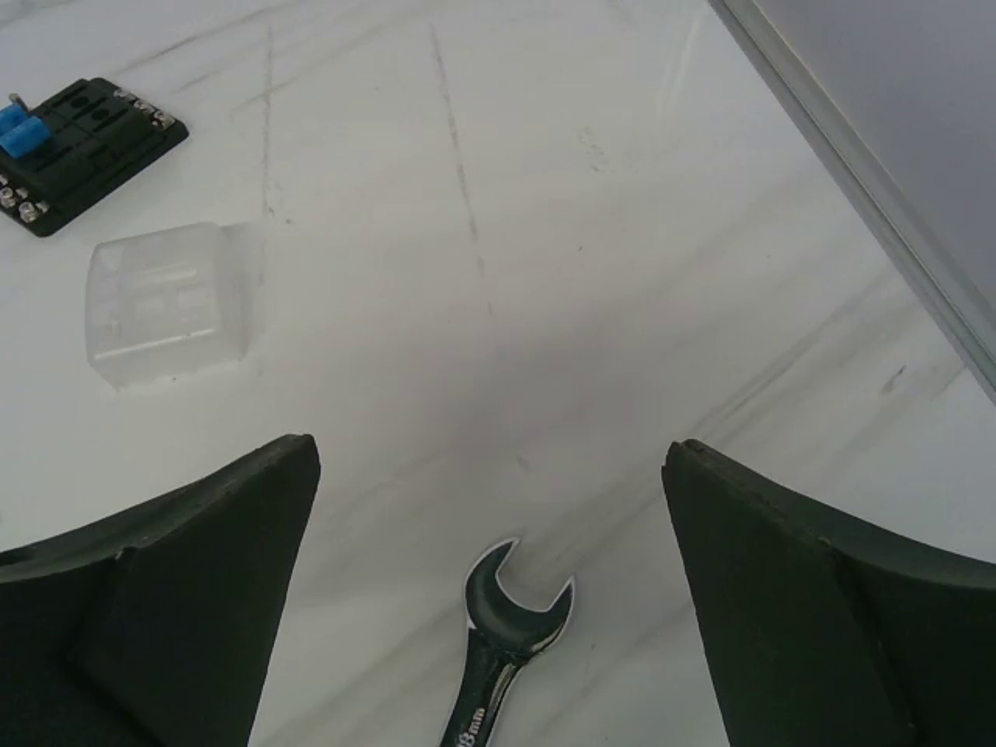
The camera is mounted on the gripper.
the blue fuse at 28,136 lateral side - Left.
the blue fuse at 28,136 distance along gripper axis - 16.6 centimeters.
